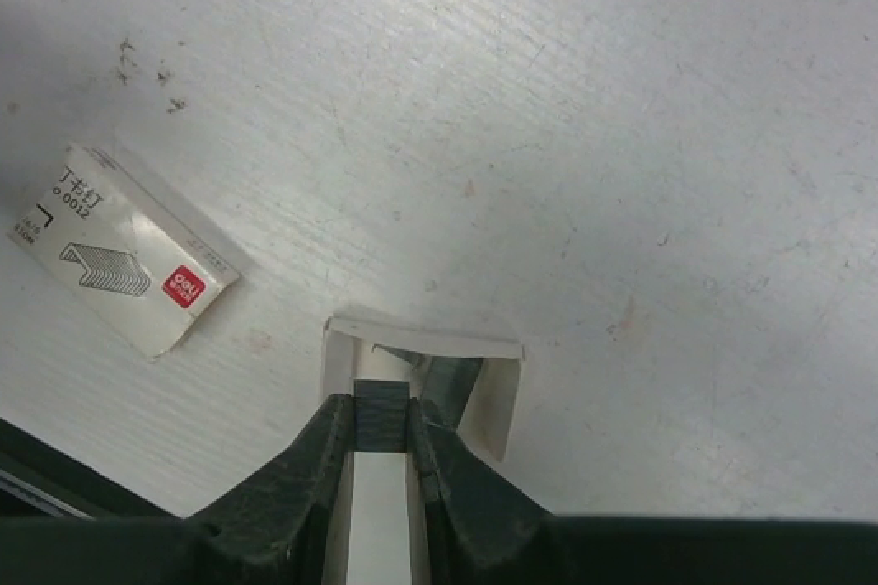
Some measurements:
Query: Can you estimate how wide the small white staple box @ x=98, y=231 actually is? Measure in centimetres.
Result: Approximately 3.1 cm.
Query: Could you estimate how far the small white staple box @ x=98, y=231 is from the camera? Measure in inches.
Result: Close to 6.4 in.
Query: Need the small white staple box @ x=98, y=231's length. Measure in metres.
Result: My estimate is 0.048 m.
